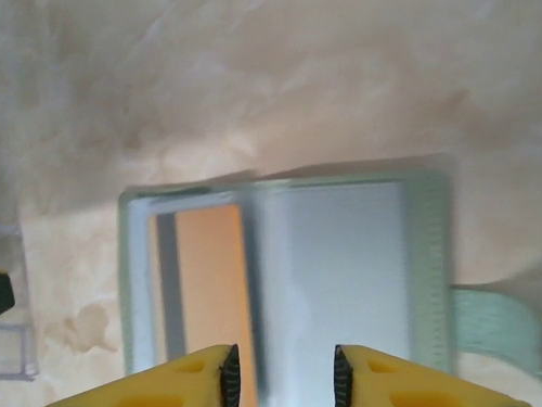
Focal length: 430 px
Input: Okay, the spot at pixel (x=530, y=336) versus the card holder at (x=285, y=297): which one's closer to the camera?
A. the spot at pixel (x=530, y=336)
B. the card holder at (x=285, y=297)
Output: A. the spot at pixel (x=530, y=336)
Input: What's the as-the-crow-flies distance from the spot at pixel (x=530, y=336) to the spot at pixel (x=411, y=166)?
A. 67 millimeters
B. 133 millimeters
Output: A. 67 millimeters
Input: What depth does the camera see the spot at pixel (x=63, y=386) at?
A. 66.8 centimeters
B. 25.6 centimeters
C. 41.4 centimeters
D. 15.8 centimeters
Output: B. 25.6 centimeters
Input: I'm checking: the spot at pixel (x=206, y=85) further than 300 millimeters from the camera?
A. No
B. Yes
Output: A. No
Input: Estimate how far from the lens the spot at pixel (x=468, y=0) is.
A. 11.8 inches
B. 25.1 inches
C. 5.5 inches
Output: C. 5.5 inches
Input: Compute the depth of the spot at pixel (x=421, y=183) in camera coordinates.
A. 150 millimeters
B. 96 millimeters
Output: A. 150 millimeters
